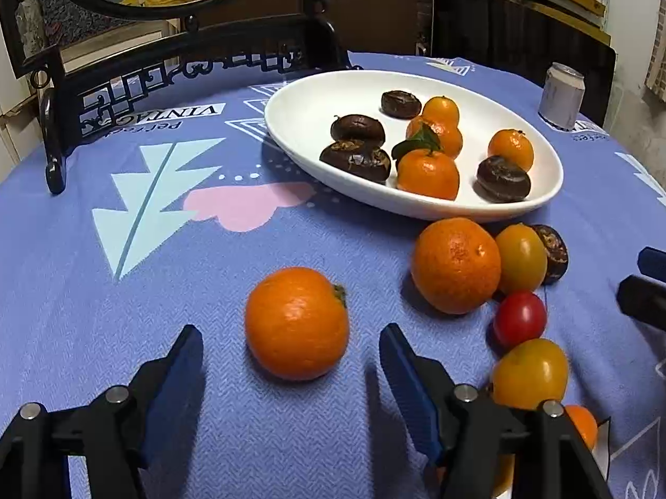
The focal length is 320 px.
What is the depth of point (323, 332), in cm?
10.8
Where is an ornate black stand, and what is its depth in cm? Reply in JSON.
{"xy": [171, 72], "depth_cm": 31.4}
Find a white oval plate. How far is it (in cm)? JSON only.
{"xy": [312, 114], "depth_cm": 28.2}
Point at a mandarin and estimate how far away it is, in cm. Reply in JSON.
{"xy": [297, 322], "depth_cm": 10.6}
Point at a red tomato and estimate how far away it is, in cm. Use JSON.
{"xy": [520, 317], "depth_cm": 11.9}
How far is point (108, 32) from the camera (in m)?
0.829
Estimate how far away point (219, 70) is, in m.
0.347
